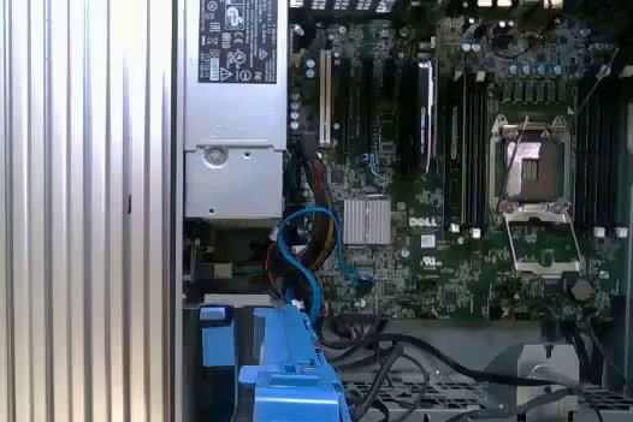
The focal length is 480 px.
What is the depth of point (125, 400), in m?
0.48
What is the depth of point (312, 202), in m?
0.43
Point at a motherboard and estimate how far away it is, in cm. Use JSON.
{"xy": [462, 131], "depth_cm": 43.1}
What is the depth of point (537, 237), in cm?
44.7
